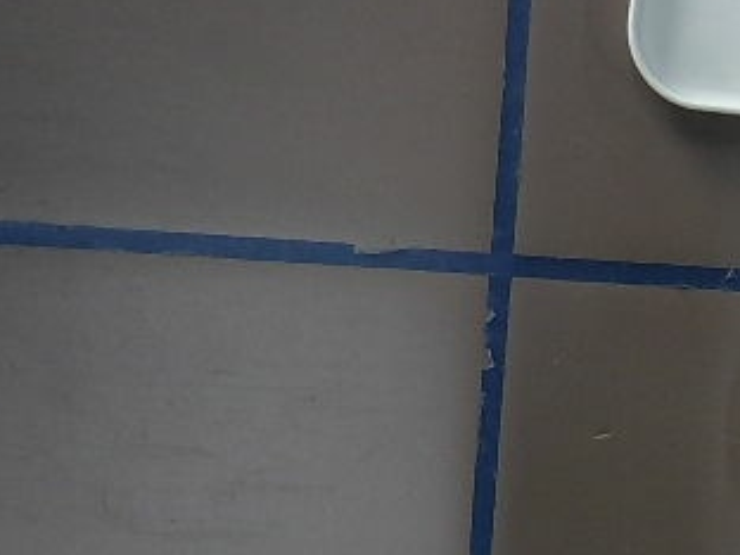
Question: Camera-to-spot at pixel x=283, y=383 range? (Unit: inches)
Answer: 19.3

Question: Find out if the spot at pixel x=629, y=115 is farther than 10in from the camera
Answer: yep

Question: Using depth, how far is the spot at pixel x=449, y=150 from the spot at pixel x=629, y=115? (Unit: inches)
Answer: 3.1

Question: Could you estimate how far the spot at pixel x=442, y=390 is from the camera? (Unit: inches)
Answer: 19.1

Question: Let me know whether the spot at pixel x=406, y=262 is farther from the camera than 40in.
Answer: nope

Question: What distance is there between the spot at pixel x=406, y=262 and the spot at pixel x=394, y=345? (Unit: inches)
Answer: 1.5

